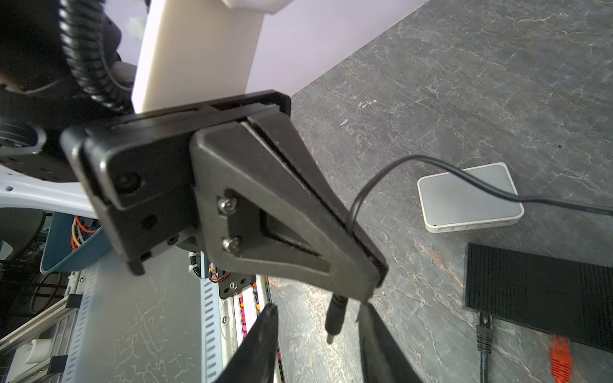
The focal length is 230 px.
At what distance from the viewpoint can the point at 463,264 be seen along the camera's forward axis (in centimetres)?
27.7

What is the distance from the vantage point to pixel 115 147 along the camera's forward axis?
7.4cm

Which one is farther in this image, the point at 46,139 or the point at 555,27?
the point at 555,27

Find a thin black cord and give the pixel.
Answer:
[473, 181]

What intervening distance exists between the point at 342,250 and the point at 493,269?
0.252 metres

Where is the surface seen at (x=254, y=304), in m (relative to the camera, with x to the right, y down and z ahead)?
(-0.083, 0.171, 0.387)

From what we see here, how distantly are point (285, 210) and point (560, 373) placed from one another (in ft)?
0.980

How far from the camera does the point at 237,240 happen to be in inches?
4.31

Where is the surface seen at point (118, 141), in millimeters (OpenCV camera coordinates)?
(-59, -15, 76)

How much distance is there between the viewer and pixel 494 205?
0.267 meters

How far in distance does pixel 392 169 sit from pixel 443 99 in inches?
5.66

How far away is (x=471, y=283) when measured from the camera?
24.4 cm

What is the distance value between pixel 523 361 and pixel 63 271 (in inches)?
35.46

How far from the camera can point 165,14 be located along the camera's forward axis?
0.240 ft

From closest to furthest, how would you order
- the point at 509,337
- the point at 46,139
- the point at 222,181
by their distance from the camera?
the point at 222,181
the point at 46,139
the point at 509,337

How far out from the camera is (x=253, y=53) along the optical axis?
10.8cm

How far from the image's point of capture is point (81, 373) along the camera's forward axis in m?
0.504

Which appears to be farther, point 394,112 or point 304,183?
point 394,112
